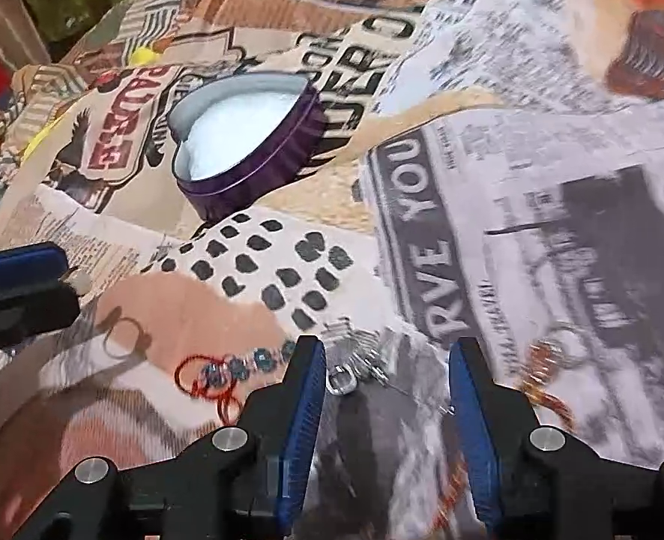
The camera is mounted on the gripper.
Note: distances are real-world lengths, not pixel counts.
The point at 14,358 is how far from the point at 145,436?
Around 0.103 m.
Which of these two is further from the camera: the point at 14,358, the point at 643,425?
The point at 14,358.
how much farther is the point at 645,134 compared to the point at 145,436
Around 0.056 m.
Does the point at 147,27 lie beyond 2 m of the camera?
No.
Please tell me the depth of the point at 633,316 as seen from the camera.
Around 0.157 m.
